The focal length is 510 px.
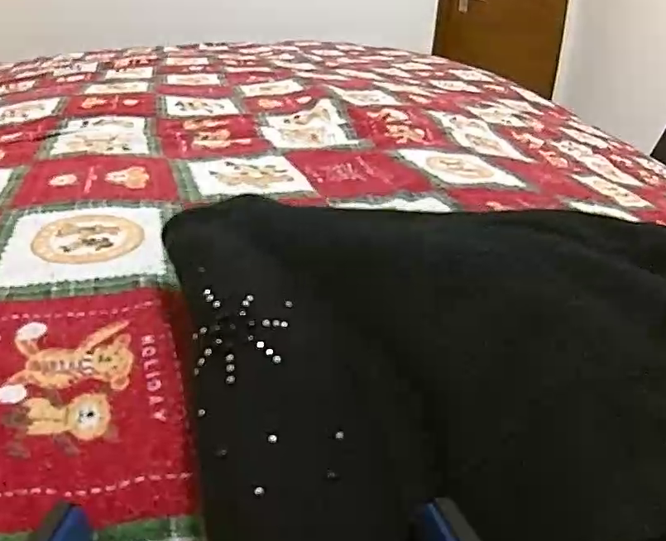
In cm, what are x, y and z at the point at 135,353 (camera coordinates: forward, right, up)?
(15.2, -6.3, -2.6)

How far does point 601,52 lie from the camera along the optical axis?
95.29 inches

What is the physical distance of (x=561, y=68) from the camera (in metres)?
2.716

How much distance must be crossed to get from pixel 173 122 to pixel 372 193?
0.746ft

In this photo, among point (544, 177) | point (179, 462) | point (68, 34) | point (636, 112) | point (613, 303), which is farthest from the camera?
point (636, 112)

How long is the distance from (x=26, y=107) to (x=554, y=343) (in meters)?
0.558

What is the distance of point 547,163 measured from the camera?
49.1cm

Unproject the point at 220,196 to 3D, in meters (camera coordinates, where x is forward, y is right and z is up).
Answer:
(0.285, -0.063, 0.044)

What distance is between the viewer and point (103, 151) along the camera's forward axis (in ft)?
1.120

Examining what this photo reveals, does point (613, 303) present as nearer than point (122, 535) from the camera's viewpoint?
No

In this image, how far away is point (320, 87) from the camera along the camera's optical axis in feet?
2.015

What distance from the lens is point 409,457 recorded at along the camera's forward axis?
11.0 cm

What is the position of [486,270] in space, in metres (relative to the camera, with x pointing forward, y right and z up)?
(0.156, 0.049, 0.001)

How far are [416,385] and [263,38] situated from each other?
7.648 ft

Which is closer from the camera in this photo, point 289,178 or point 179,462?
point 179,462

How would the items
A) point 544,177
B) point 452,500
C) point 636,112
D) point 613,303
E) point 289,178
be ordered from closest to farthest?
point 452,500 → point 613,303 → point 289,178 → point 544,177 → point 636,112

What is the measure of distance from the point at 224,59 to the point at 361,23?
1.664 meters

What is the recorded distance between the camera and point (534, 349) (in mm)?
131

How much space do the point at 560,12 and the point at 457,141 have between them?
2.809 m

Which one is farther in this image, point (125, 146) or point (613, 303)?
point (125, 146)

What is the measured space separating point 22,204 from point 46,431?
6.81 inches

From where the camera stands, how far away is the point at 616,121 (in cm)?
240.5

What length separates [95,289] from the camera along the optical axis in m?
0.179
